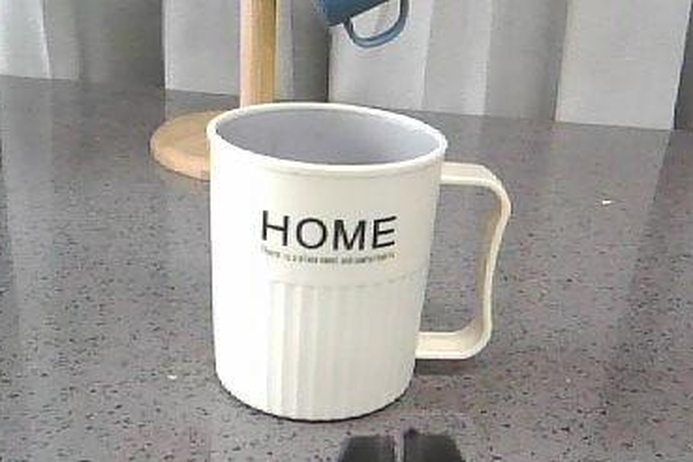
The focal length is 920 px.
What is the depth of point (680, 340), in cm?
40.8
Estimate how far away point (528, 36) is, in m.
0.733
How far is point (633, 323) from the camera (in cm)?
42.0
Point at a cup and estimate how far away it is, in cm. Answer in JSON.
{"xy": [327, 188], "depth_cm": 28.6}
